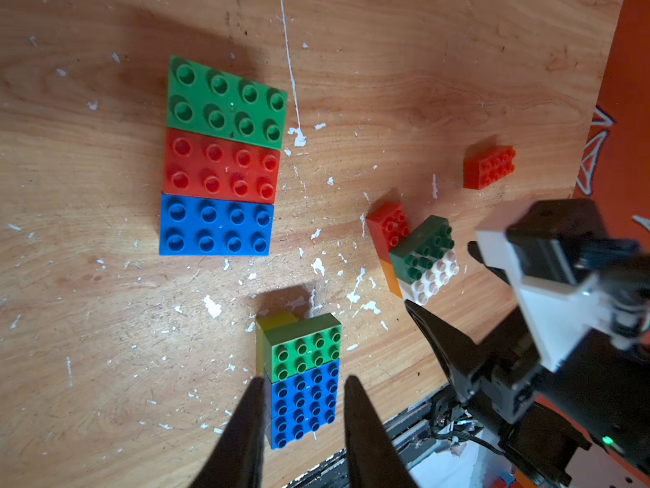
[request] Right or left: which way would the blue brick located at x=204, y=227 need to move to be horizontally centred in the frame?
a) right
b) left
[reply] a
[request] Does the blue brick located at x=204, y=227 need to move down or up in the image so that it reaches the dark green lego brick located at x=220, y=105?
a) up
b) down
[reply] a
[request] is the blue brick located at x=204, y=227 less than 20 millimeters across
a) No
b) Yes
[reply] a
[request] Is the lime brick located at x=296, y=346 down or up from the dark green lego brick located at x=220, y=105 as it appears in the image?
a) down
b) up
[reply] a
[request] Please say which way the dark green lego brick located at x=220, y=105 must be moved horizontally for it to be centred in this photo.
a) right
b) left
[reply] a
